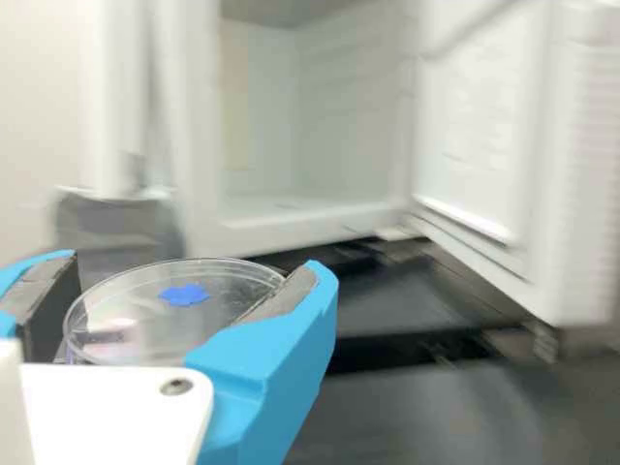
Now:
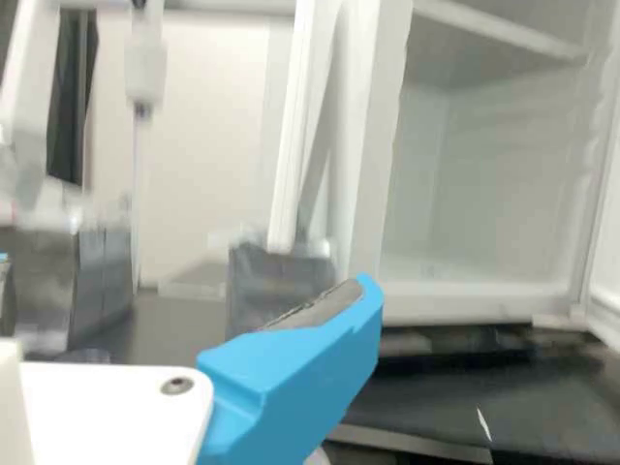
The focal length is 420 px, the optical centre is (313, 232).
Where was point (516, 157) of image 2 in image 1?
[351, 88]
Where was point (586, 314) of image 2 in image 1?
[416, 219]
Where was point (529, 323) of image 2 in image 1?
[371, 236]
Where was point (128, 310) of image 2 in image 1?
out of view
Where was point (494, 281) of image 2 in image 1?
[340, 204]
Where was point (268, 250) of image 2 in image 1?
[94, 200]
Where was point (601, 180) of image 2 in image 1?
[415, 101]
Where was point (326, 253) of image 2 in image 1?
[160, 196]
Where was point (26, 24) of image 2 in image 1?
out of view
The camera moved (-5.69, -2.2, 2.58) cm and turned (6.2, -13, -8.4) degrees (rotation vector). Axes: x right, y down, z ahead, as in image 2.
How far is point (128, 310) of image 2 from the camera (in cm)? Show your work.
Match in image 1: out of view, so can't triangulate
Estimated depth ≈ 51.2 cm
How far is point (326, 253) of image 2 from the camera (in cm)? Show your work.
Match in image 1: (160, 196)
Lens distortion: small
Corrected for the turn = (160, 196) rotated by (-6.2, 13, 8.4) degrees = (265, 228)
Disparity in x = 265 − 326 = -61 px
Pixels from centre = 265 − 313 = -48 px
Depth = (focal length × move right − pixels from centre × move ahead) / disparity = (420 × (-5.69) − (-48) × 2.58) / (-61) = (-2389.8 − (-123.84)) / (-61) = -2265.96 / (-61) = 37.1 cm
